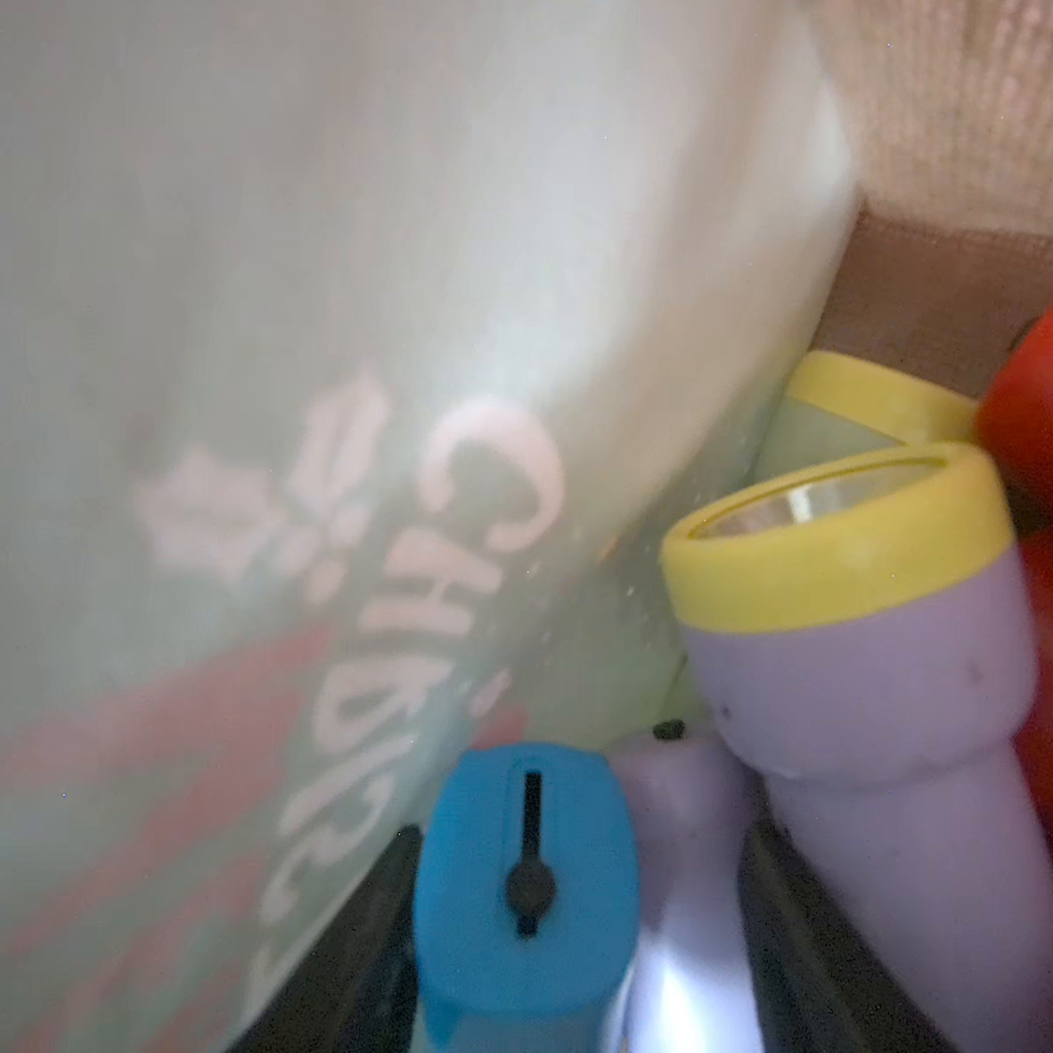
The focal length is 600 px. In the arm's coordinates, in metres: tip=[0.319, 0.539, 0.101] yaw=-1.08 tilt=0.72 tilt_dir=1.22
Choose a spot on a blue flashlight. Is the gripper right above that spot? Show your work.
Blue flashlight: pixel (522, 864)
Going straight down, the gripper lands at: (589, 859)
Offset right in the image ≈ 0.000 m
Offset up in the image ≈ 0.007 m
Image right, in the arm's axes = (cos(yaw), sin(yaw)) = (cos(-1.08), sin(-1.08)) = (0.471, -0.882)
Image up, in the arm's axes = (-sin(yaw), cos(yaw)) = (0.882, 0.471)
Move = offset right · image right + offset up · image up = 0.000 · (0.471, -0.882) + 0.007 · (0.882, 0.471) = (0.006, 0.003) m
New position = tip + move = (0.319, 0.539) + (0.006, 0.003) = (0.325, 0.542) m
Length of the move = √(0.006² + 0.003²) = 0.007 m
Lined up (within 0.02 m)? 0.007 < 0.02, so yes
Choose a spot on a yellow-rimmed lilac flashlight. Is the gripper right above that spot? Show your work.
Yellow-rimmed lilac flashlight: pixel (868, 668)
Going straight down, the gripper lands at: (589, 859)
Offset right in the image ≈ 0.041 m
Offset up in the image ≈ 0.032 m
Image right, in the arm's axes = (cos(yaw), sin(yaw)) = (cos(-1.08), sin(-1.08)) = (0.471, -0.882)
Image up, in the arm's axes = (-sin(yaw), cos(yaw)) = (0.882, 0.471)
Move = offset right · image right + offset up · image up = 0.041 · (0.471, -0.882) + 0.032 · (0.882, 0.471) = (0.048, -0.021) m
New position = tip + move = (0.319, 0.539) + (0.048, -0.021) = (0.367, 0.518) m
Length of the move = √(0.048² + (-0.021)²) = 0.052 m
Lined up (within 0.02 m)? 0.052 ≥ 0.02, so no
